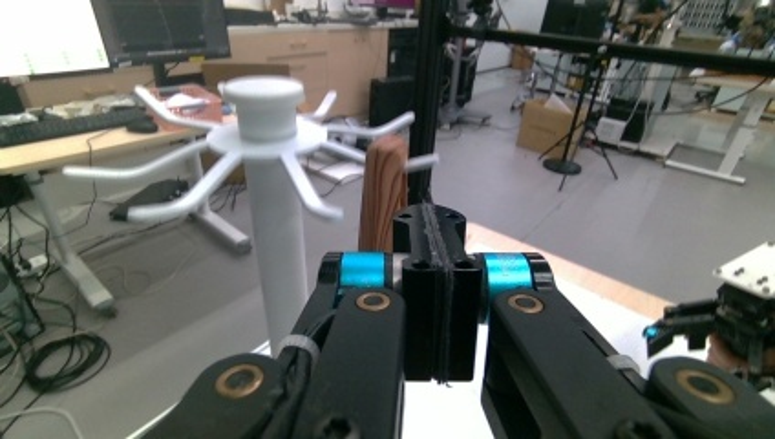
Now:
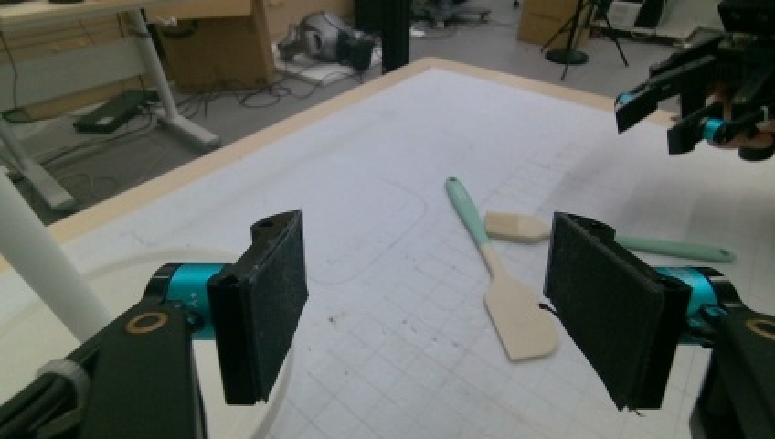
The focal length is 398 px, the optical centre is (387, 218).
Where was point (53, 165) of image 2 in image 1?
[89, 255]
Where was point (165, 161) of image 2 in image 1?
[196, 258]
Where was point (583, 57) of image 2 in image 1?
[578, 168]
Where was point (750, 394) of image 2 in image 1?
on the gripper
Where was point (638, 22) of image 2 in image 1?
[624, 137]
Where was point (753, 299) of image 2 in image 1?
out of view
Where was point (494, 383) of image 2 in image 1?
out of view
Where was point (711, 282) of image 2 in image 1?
on the gripper
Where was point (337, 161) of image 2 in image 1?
hidden
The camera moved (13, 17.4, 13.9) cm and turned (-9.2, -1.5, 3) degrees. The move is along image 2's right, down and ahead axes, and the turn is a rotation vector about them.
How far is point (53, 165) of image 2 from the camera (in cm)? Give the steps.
In image 1: (89, 255)
Lens distortion: small
With the camera's turn undone = (89, 255) rotated by (9.2, 1.5, -3) degrees = (107, 206)
Parallax in x = 107 - 53 = 54 px
Pixels from centre = 107 - 387 = -280 px
Depth = (focal length · move right - pixels from centre · move ahead) / parallax = (398 · 13 - (-280) · 13.9) / 54 = (5174 - (-3892)) / 54 = 9066 / 54 = 167.9 cm
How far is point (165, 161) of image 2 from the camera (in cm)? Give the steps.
In image 1: (196, 258)
Lens distortion: small
With the camera's turn undone = (196, 258) rotated by (9.2, 1.5, -3) degrees = (210, 203)
Parallax in x = 210 - 165 = 45 px
Pixels from centre = 210 - 387 = -177 px
Depth = (focal length · move right - pixels from centre · move ahead) / parallax = (398 · 13 - (-177) · 13.9) / 45 = (5174 - (-2460.3)) / 45 = 7634.3 / 45 = 169.7 cm
